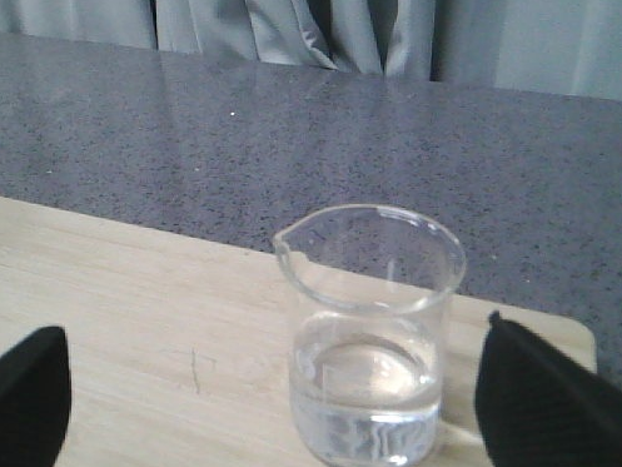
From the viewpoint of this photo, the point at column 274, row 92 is fifty-one centimetres away.
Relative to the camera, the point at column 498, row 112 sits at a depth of forty-seven centimetres.
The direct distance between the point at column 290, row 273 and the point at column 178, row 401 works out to seven centimetres.
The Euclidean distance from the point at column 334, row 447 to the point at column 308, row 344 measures three centimetres.
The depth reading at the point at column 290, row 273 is sixteen centimetres.
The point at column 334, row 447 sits seventeen centimetres from the camera.
